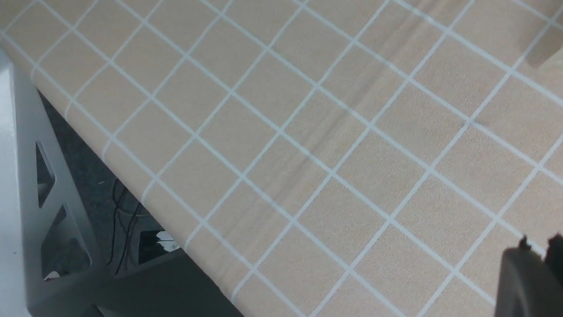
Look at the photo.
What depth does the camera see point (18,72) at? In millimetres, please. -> 508 millimetres
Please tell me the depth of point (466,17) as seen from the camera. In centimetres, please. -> 36.9 centimetres
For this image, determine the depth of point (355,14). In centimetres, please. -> 39.5 centimetres
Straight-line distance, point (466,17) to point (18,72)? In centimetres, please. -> 37.7 centimetres
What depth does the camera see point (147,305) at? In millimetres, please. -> 639 millimetres
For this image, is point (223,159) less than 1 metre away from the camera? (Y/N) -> Y
